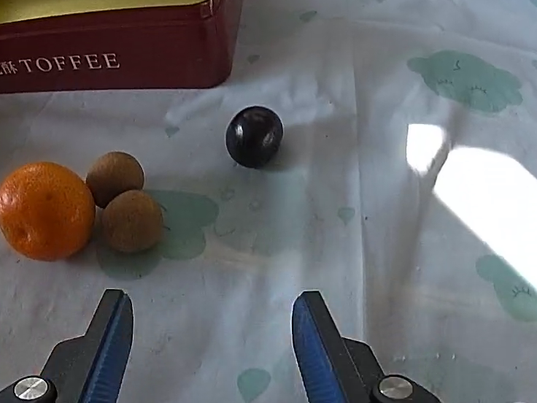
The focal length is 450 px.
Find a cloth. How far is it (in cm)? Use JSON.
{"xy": [524, 181], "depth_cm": 17.9}
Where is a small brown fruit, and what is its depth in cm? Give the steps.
Location: (130, 220)
Endpoints: (101, 221), (163, 221)
Size in the image = 163 - 101 = 62 px
Real size ≈ 2.4 cm
Distance = focal length * real size / size in the image = 450 * 2.4 / 62 = 17.4 cm
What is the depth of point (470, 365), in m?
0.137
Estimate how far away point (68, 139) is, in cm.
22.5
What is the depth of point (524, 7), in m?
0.260
